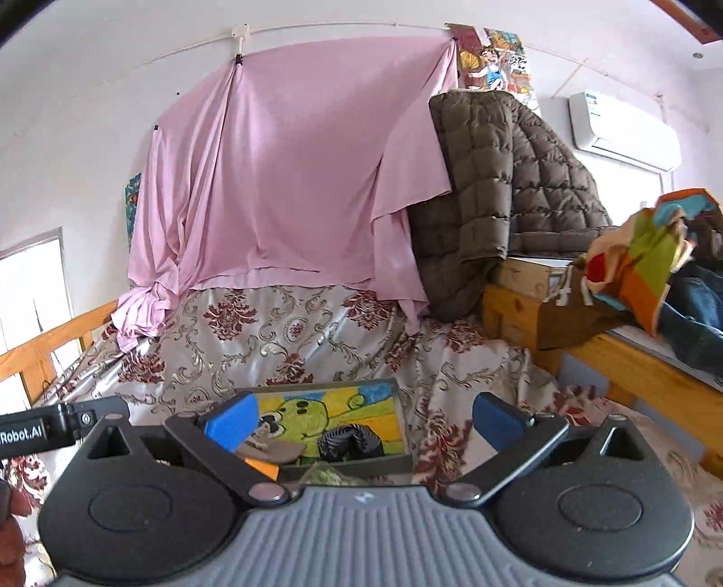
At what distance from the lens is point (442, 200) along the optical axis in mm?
830

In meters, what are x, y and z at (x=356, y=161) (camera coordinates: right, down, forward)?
(-0.034, -0.549, 1.122)

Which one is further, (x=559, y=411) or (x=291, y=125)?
(x=291, y=125)

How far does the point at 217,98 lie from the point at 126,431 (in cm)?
144.3

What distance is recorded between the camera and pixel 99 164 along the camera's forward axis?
3.566 feet

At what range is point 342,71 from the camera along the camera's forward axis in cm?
107.5

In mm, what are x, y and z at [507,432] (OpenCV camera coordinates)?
(45, 38, 95)

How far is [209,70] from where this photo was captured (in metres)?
1.037

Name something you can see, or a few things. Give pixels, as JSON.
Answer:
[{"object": "window", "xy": [31, 289]}]

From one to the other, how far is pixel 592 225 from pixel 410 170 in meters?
0.523

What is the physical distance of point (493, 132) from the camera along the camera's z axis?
2.295 ft

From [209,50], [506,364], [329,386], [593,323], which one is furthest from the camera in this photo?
[209,50]

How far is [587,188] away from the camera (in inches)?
30.03

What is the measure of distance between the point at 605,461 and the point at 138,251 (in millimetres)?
1461

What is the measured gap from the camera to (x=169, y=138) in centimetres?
108.1

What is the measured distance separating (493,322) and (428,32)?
1.288 metres

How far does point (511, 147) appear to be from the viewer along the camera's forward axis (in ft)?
2.296

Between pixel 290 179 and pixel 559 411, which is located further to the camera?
pixel 290 179
